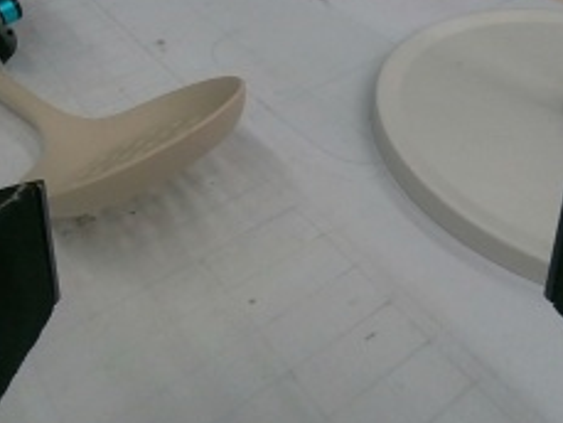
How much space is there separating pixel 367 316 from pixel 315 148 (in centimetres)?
9.3

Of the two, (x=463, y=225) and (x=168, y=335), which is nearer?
(x=168, y=335)

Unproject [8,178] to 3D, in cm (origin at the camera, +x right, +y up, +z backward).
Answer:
(-13.0, 1.6, -24.5)

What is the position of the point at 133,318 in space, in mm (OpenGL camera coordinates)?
(-55, -40, -199)

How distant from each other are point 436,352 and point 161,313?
0.327ft

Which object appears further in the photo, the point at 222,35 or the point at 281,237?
the point at 222,35

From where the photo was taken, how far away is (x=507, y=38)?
31.1 centimetres

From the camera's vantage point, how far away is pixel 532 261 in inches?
8.27

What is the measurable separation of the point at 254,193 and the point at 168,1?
0.643 feet

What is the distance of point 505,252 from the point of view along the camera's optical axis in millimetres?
216

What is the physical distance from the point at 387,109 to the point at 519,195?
0.073 m

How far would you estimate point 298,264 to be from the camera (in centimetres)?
21.8

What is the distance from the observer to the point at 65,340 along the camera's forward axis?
192 millimetres

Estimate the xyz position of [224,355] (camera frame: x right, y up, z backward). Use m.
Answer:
(-0.020, -0.050, -0.191)

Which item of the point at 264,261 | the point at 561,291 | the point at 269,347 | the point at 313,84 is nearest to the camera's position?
the point at 561,291

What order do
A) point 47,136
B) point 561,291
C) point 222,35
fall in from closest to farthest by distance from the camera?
point 561,291
point 47,136
point 222,35

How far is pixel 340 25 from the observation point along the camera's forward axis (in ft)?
1.124

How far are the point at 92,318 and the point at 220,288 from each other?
0.161 feet

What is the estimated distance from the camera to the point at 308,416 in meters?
0.178

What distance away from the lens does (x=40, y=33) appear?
33.3 cm

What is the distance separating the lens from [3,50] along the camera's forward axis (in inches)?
11.27

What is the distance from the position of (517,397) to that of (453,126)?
12.4 centimetres

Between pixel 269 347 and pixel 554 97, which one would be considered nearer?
pixel 269 347
